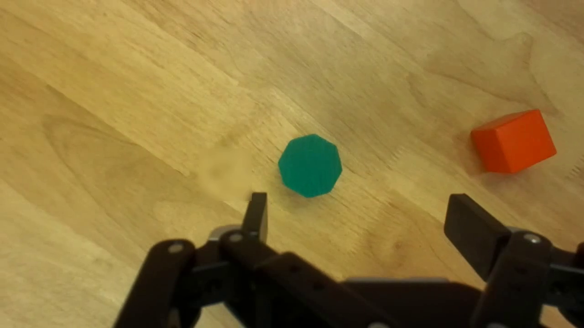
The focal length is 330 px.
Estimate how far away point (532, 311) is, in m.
0.075
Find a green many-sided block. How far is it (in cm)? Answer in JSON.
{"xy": [309, 163], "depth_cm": 20.2}
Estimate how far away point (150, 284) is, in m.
0.091
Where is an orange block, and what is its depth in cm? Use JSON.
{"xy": [513, 144], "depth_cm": 21.5}
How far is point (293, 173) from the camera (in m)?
0.202
